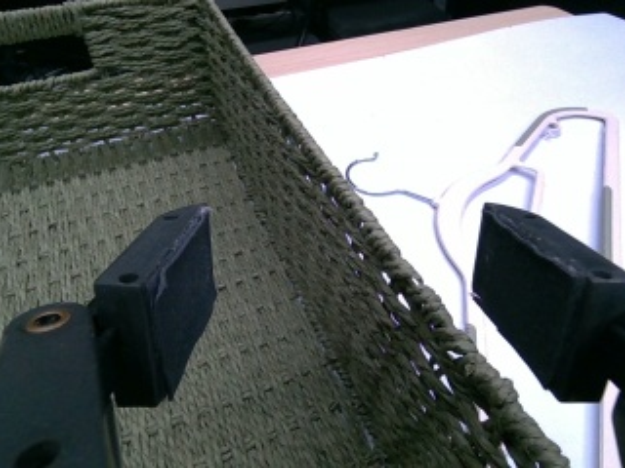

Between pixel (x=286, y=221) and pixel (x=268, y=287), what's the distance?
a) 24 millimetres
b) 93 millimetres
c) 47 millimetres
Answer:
c
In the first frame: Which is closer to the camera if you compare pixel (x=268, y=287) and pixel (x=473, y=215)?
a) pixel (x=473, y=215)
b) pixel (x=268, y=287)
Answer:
b
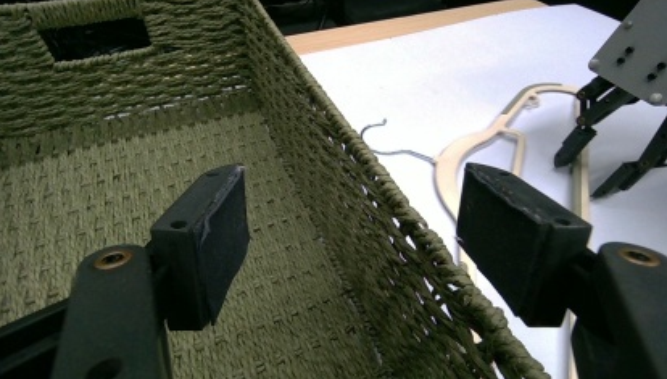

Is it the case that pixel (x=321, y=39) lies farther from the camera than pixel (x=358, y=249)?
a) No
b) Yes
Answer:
b
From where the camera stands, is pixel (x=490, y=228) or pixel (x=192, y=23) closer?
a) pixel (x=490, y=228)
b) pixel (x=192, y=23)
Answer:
a
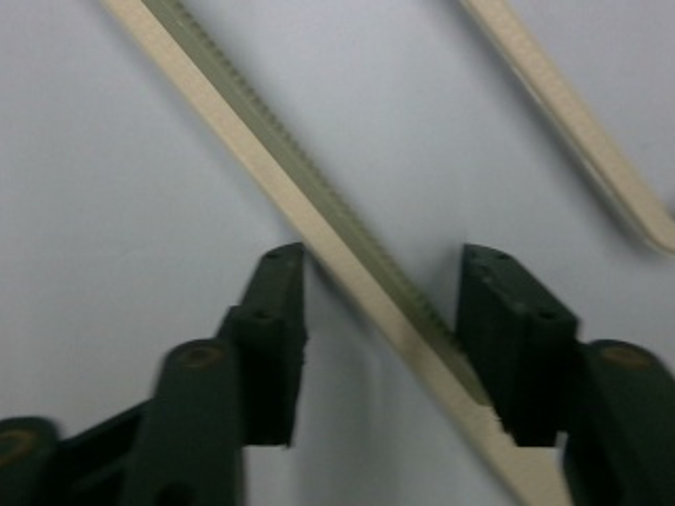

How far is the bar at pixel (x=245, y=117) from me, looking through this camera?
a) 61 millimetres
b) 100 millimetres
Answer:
b
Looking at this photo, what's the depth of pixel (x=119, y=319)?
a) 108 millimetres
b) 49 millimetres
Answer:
a
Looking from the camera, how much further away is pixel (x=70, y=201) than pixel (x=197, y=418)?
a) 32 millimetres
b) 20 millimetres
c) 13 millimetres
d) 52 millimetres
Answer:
d
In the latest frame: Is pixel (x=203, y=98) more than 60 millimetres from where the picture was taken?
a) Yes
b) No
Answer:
a
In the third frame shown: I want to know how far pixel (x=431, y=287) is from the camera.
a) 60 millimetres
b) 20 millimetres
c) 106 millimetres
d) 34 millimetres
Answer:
c
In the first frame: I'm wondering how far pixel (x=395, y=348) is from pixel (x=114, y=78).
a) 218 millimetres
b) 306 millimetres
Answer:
b
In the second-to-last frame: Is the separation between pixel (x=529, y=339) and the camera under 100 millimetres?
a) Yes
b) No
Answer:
b
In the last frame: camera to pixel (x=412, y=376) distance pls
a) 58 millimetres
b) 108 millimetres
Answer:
b
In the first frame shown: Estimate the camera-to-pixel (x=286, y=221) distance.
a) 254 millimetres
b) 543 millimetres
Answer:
a
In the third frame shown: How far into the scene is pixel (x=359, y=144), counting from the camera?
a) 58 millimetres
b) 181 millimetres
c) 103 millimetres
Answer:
c
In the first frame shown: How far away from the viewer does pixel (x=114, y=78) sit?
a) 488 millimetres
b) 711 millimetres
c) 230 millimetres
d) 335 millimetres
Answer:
d
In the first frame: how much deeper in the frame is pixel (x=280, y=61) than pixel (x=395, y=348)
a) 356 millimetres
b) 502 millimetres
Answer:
a
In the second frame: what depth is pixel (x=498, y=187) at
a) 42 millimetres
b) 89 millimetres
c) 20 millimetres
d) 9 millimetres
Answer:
b
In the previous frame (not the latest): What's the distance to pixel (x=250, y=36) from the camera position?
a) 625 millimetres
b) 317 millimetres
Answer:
b
